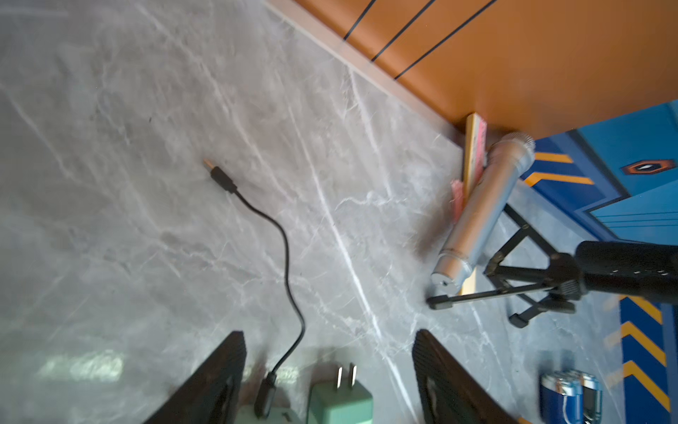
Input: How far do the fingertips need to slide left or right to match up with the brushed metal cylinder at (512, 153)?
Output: Right: 21.5 cm.
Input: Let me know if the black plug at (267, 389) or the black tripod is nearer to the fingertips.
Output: The black plug.
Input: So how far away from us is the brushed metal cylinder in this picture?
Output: 28.1 cm.
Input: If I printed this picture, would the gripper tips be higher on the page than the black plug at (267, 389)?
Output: Yes.
